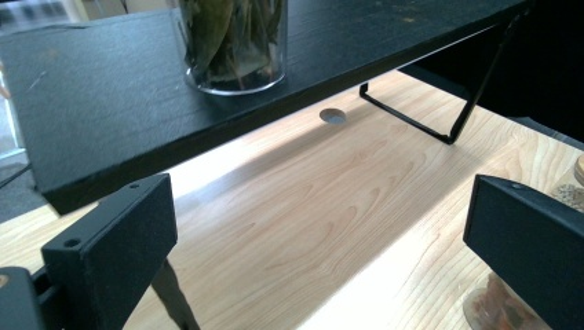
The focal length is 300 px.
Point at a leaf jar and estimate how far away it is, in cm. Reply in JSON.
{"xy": [236, 29], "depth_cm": 14.6}
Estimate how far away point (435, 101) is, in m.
0.572
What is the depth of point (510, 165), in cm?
44.4
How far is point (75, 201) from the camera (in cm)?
11.9
